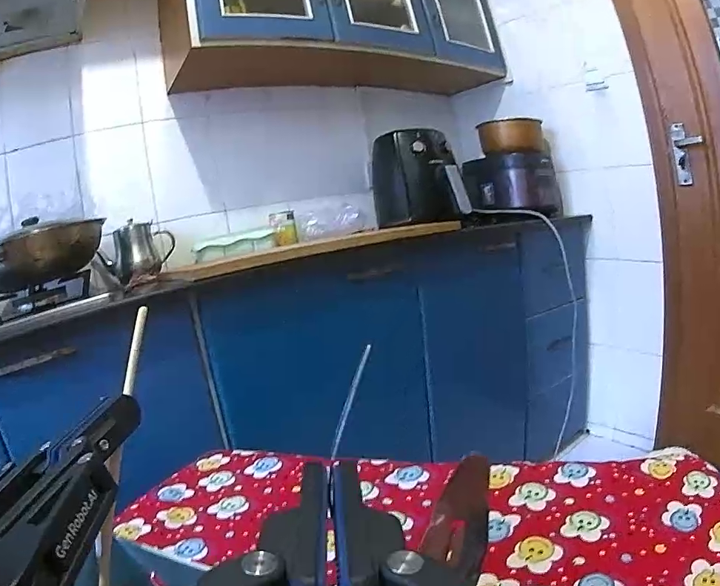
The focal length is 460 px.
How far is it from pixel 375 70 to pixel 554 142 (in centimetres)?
63.4

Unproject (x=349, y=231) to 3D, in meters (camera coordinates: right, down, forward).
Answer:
(-0.027, -0.159, 1.174)

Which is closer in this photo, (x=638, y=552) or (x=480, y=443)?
(x=638, y=552)

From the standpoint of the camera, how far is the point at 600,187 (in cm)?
130.0

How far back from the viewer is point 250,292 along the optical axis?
0.76 m

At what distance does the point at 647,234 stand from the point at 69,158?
165.7cm

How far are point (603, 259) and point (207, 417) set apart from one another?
1275mm

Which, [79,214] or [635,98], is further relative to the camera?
[635,98]

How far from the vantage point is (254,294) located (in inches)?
30.17

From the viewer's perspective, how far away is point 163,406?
0.68 m

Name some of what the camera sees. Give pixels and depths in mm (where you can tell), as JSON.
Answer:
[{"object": "brown utensil handle", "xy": [453, 518], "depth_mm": 120}, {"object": "metal fork", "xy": [350, 400]}, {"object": "red smiley-flower cloth", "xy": [620, 555], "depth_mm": 242}]

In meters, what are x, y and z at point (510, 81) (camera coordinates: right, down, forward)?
(0.550, -0.782, 1.475)

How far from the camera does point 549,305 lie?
1.27m

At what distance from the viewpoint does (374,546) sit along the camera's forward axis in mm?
80

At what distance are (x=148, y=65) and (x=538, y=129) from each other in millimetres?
1193

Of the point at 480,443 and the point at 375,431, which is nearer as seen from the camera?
the point at 375,431

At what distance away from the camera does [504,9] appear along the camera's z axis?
138.5 cm

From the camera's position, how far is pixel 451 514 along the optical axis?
0.12 meters
